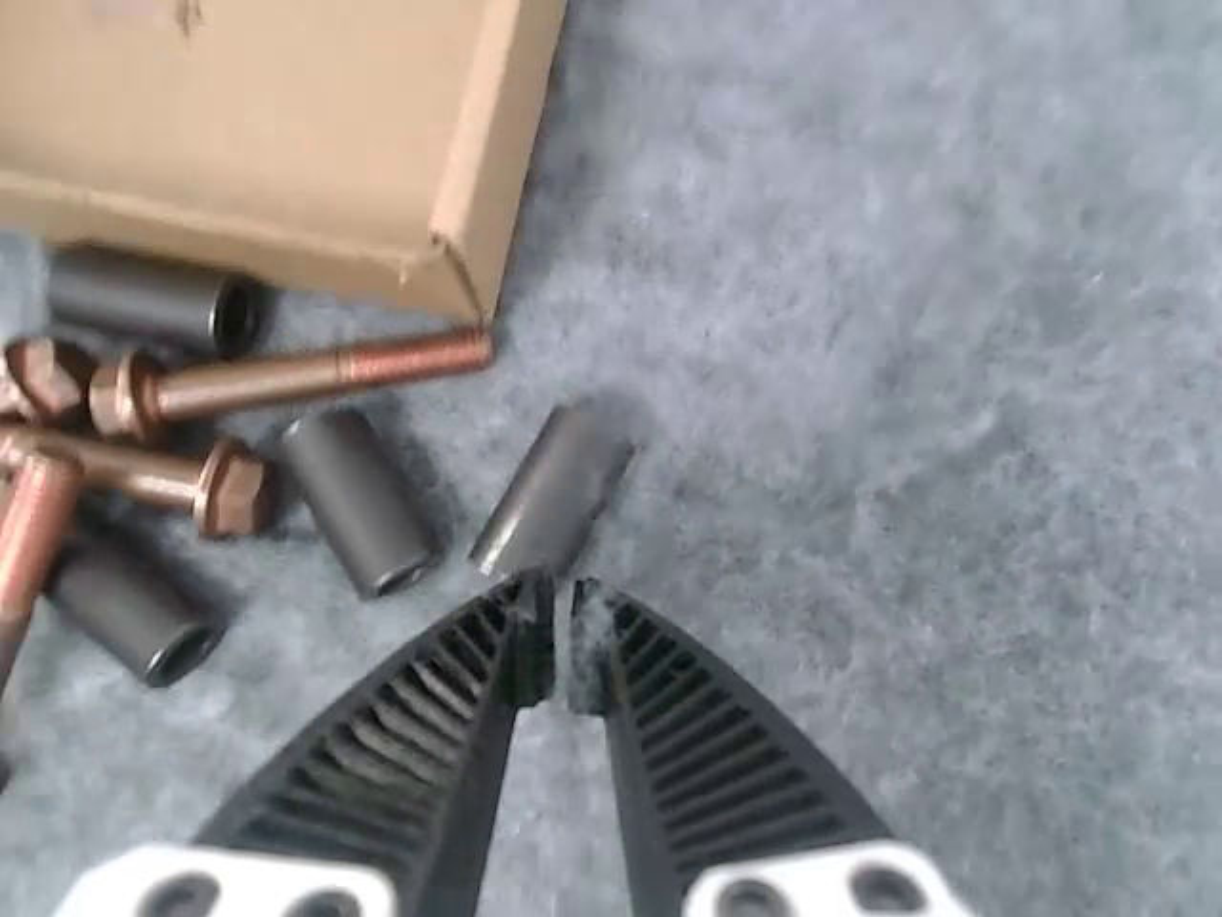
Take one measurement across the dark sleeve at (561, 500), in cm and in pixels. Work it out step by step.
Actual size ≈ 1.7 cm
Opposite edges: (515, 474), (595, 519)
Apparent size = √((595 - 515)² + (519 - 474)²) = 92 px
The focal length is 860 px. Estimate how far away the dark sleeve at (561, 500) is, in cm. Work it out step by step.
Depth = focal length · actual size / apparent size = 860 · 1.7 / 92 = 15.9 cm
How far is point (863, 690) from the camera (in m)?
0.16
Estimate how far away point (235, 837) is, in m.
0.08
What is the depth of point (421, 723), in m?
0.10
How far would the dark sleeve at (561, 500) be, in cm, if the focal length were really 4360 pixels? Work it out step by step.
Depth = focal length · actual size / apparent size = 4360 · 1.7 / 92 = 80.6 cm
